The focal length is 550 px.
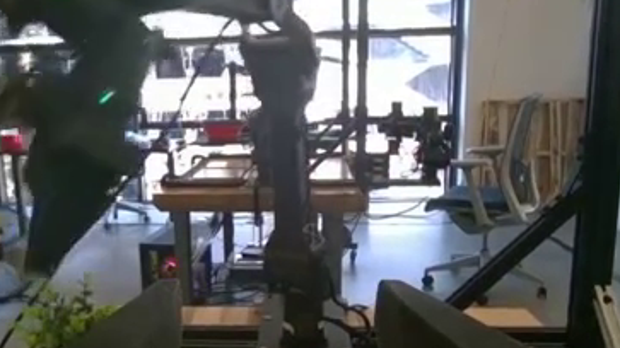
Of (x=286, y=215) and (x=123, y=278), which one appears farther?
(x=123, y=278)

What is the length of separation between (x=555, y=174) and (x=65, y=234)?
4442mm

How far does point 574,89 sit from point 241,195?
3404 mm

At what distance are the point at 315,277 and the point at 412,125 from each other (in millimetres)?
1766

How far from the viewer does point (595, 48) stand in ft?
2.28

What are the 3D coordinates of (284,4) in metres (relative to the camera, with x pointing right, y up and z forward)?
(-0.030, 0.187, 0.626)

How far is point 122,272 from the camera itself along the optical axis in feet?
11.27

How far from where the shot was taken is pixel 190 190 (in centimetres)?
201.4

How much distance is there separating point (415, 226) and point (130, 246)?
2.15 meters

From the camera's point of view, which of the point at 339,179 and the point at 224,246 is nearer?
the point at 339,179

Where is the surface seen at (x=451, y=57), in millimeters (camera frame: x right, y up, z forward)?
(1073, 895, 4500)

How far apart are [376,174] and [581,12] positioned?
2837mm

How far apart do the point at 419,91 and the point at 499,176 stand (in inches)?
60.37

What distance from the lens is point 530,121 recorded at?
321.3 cm

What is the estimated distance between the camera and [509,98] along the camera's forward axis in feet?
14.66

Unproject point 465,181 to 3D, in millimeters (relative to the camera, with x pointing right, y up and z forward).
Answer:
(859, -49, 3246)

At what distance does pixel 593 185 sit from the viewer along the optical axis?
2.314 feet

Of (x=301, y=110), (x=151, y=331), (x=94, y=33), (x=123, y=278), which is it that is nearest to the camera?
(x=151, y=331)

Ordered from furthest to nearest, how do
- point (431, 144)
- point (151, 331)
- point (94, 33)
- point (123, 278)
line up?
point (123, 278) → point (431, 144) → point (94, 33) → point (151, 331)

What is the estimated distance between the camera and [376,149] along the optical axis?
264.7 centimetres

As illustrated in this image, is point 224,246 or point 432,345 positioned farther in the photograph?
point 224,246

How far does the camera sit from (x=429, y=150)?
2180mm

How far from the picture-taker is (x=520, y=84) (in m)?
4.45
